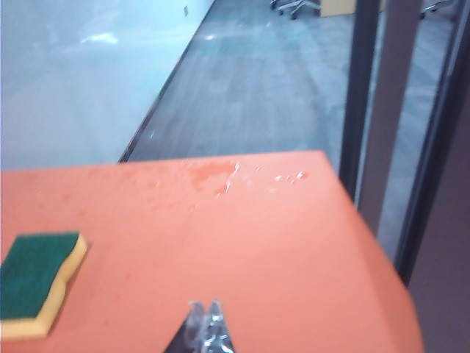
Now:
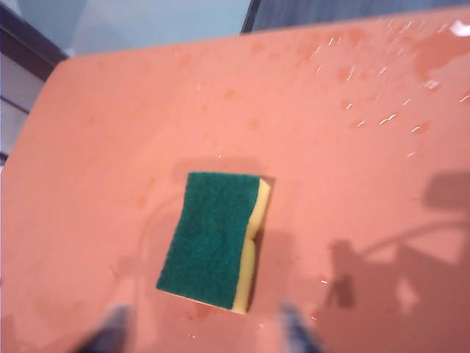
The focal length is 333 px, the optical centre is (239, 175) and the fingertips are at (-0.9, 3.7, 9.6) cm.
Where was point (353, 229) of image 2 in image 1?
[147, 265]
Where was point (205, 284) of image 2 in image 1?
[14, 305]
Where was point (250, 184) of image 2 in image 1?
[69, 238]
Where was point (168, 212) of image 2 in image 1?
out of view
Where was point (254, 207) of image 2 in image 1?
[70, 253]
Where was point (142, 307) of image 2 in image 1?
out of view
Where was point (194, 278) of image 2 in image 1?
[5, 303]
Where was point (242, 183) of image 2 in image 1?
[63, 238]
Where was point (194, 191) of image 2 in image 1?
[19, 247]
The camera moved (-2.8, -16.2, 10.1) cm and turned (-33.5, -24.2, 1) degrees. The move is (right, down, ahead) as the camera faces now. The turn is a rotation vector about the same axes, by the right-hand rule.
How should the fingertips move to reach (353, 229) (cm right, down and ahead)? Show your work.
In image 1: (147, 265)
Lens distortion: small
Corrected for the turn = (147, 265) rotated by (33.5, 24.2, -1) degrees = (294, 62)
Disparity in y = 62 − 229 = -167 px
Pixels from centre = 62 − 175 = -113 px
Depth = (focal length × move down − pixels from centre × move ahead) ÷ disparity = (333 × (-16.2) − (-113) × 10.1) ÷ (-167) = (-5394.6 − (-1141.3)) ÷ (-167) = -4253.3 ÷ (-167) = 25.5 cm
Right of the camera = (x − centre x) × depth ÷ focal length = (353 − 239) × 25.5 ÷ 333 = 8.7 cm
Down from the camera = (y − centre y) × depth ÷ focal length = (229 − 175) × 25.5 ÷ 333 = 4.1 cm
Offset = (right, down, depth) − fingertips = (8.7, 4.1, 25.5) − (-0.9, 3.7, 9.6) = (9.6, 0.4, 15.9) cm
Would closing now pinch that exact spot? no
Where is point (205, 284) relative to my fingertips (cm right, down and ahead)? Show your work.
In image 1: (14, 305)
Lens distortion: small
Corrected for the turn = (14, 305) rotated by (33.5, 24.2, -1) degrees = (189, 98)
Disparity in y = 98 − 284 = -186 px
Pixels from centre = 98 − 175 = -77 px
Depth = (focal length × move down − pixels from centre × move ahead) ÷ disparity = (333 × (-16.2) − (-77) × 10.1) ÷ (-186) = (-5394.6 − (-777.7)) ÷ (-186) = -4616.9 ÷ (-186) = 24.8 cm
Right of the camera = (x − centre x) × depth ÷ focal length = (205 − 239) × 24.8 ÷ 333 = -2.5 cm
Down from the camera = (y − centre y) × depth ÷ focal length = (284 − 175) × 24.8 ÷ 333 = 8.1 cm
Offset = (right, down, depth) − fingertips = (-2.5, 8.1, 24.8) − (-0.9, 3.7, 9.6) = (-1.6, 4.4, 15.2) cm
Would closing now pinch that exact spot? no
